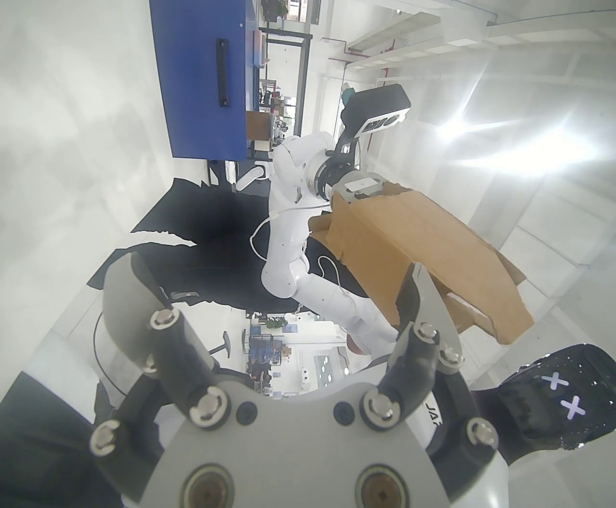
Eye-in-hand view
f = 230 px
farther from lens, the spot at pixel <348, 33> or the spot at pixel <139, 330>: The spot at pixel <348, 33>.
3D distance between the spot at pixel <427, 136> and the spot at pixel <299, 336>: 6.0 m.
camera depth of the spot at pixel <232, 249>: 0.7 m.
farthest of the spot at pixel <299, 336> and the spot at pixel <535, 125>: The spot at pixel <299, 336>.
the spot at pixel <49, 221> range from camera: 0.2 m.
line length the spot at pixel <49, 221> to the spot at pixel <232, 249>: 0.5 m.
measured depth of the spot at pixel <427, 136>: 5.5 m.
